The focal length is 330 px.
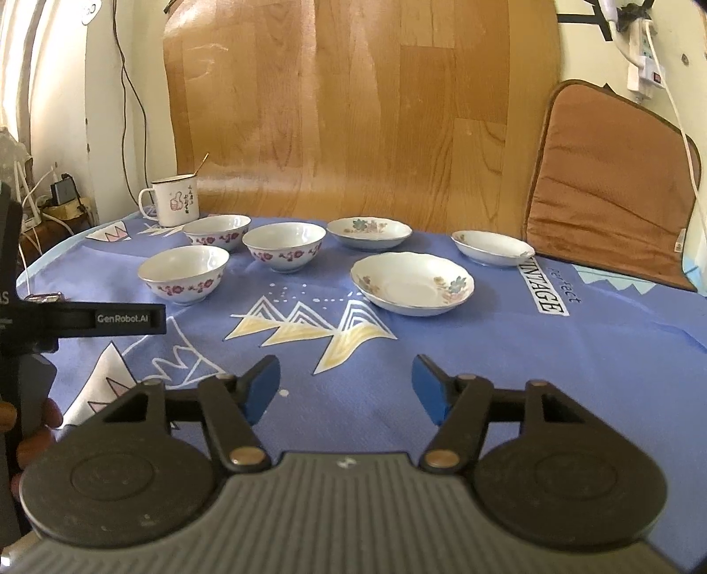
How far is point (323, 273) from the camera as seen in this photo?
1.144 feet

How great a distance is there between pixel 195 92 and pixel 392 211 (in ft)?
1.565

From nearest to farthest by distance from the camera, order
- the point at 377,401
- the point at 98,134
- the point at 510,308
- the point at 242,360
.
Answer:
the point at 377,401, the point at 242,360, the point at 510,308, the point at 98,134

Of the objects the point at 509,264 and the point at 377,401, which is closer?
the point at 377,401

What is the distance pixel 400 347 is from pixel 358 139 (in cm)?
41.1

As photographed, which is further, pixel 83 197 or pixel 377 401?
pixel 83 197

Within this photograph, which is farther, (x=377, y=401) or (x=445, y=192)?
(x=445, y=192)

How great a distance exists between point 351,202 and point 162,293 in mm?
376

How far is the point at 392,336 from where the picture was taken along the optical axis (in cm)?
24.8

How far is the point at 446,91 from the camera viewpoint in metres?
0.443

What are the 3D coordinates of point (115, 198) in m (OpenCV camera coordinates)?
(-0.546, -0.203, 0.645)

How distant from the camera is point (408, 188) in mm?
533

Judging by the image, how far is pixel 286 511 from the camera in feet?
0.138

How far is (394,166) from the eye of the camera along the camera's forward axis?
526mm

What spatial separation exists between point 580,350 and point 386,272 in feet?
0.671

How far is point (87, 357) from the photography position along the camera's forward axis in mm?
211

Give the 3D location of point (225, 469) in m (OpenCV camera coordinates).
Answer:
(-0.022, 0.036, 0.053)

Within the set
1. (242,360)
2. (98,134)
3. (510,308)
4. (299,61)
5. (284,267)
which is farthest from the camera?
(98,134)

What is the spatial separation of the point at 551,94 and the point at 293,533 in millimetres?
587

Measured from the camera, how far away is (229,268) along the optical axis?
0.361 meters

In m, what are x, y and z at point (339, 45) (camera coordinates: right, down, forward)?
(-0.003, -0.401, 0.453)

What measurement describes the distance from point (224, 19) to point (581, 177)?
2.326 feet

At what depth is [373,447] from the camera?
6.35 inches
